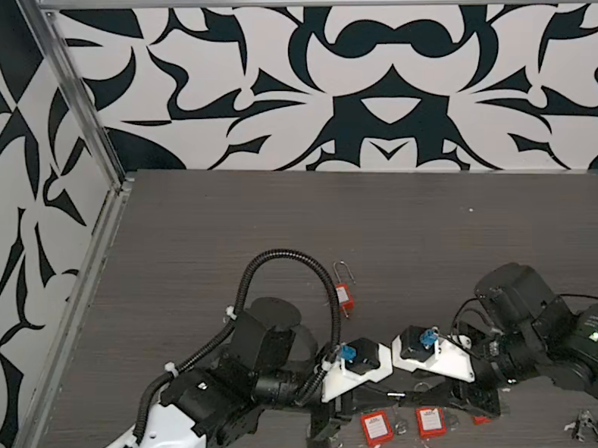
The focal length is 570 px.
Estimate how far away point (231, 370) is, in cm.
61.6
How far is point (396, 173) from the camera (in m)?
1.259
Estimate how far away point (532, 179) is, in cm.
125.5
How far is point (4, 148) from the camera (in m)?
0.916
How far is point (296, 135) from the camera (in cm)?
121.5
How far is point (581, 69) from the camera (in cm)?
109.9
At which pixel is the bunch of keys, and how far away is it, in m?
(584, 422), 0.885 m
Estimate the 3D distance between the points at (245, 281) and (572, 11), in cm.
78.0
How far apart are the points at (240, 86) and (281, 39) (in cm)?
13.7
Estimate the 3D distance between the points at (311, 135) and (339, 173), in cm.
11.6
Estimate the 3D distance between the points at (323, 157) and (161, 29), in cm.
40.9
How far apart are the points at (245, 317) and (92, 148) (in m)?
0.794
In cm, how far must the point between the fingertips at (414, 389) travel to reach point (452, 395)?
9.1
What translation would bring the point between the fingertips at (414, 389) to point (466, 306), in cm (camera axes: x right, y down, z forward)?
5.0, -11.5, -8.6
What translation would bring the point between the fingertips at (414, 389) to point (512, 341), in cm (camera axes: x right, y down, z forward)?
9.6, -8.0, -10.7
